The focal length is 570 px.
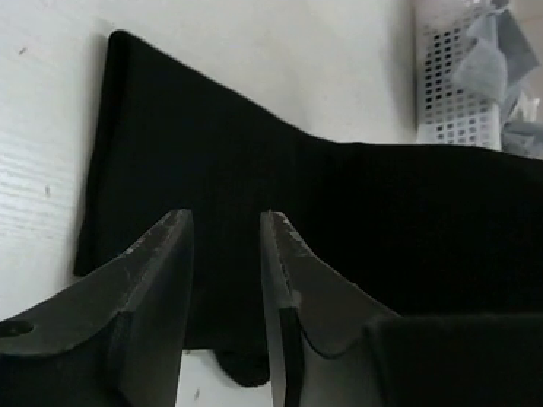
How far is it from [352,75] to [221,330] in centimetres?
32.6

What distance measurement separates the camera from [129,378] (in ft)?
0.259

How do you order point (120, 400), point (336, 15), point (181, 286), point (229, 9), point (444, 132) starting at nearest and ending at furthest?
point (120, 400) → point (181, 286) → point (229, 9) → point (336, 15) → point (444, 132)

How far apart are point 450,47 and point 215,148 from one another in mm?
468

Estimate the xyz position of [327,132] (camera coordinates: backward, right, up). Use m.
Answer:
(-0.510, 0.050, 0.064)

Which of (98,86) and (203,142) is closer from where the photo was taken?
(98,86)

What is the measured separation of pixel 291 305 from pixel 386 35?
0.629 meters

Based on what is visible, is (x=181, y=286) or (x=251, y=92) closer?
(x=181, y=286)

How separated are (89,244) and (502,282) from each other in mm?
248

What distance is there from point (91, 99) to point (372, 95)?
1.299 ft

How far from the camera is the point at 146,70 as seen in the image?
0.301 meters

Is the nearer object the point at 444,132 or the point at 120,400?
the point at 120,400

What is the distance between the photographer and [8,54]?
0.787ft

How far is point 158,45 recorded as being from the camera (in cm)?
32.4

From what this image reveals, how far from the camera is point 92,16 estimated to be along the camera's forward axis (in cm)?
28.3

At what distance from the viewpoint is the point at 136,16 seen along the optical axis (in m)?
0.310

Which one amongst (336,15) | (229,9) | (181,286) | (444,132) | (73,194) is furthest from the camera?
(444,132)

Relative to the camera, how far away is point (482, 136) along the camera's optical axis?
649 mm

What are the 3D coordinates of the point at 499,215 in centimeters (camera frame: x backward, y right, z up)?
(-37.2, 14.5, -0.7)

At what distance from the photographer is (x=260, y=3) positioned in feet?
1.394

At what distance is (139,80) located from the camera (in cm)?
29.7

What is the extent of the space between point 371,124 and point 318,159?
6.76 inches

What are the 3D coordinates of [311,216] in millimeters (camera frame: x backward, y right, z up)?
(-443, 30, -9)
